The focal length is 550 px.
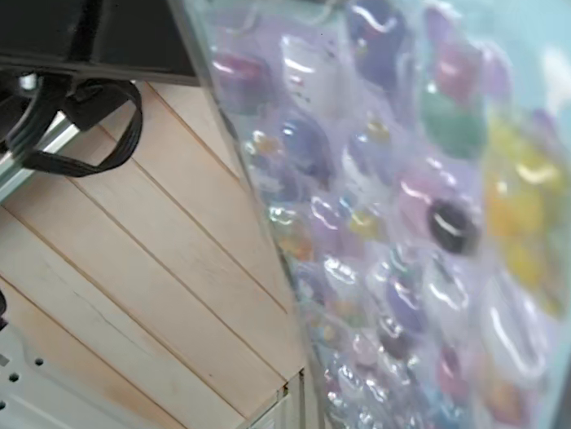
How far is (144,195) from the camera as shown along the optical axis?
749 mm

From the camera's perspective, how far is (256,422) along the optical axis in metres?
0.830

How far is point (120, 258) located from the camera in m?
0.781

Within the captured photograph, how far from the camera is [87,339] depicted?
82.9 cm

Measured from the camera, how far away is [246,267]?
779mm

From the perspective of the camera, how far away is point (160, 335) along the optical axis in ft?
2.691

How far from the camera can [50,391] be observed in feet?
1.460

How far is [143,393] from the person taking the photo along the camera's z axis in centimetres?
85.8
